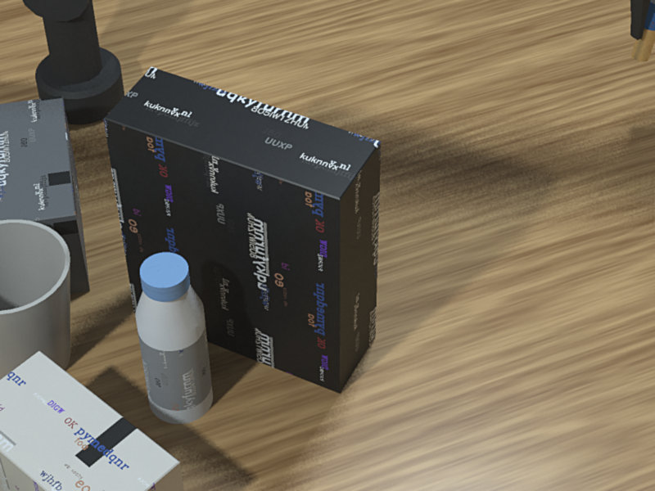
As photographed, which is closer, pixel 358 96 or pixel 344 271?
pixel 344 271

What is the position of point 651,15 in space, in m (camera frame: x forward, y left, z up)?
(1.082, -0.248, 0.176)

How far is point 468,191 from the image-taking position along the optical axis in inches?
43.67

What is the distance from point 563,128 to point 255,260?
0.359 meters

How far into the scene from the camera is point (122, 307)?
1.027 meters

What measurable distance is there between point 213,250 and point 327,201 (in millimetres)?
116

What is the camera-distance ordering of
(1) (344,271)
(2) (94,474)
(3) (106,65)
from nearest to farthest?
(2) (94,474) < (1) (344,271) < (3) (106,65)

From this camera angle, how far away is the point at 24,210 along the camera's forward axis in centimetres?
98.3

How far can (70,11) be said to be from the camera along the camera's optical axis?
1085mm

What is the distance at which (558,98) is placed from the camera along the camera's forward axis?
118.6 cm

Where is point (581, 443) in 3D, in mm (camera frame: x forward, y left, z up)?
(942, -169, -132)

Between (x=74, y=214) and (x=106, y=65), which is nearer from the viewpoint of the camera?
(x=74, y=214)

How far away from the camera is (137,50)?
123.4 cm

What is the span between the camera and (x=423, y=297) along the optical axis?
3.386 feet

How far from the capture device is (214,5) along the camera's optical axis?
1.278 m

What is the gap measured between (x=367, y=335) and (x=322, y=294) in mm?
91

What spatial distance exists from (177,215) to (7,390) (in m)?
0.155

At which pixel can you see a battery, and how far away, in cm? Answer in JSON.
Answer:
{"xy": [647, 38], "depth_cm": 109.3}
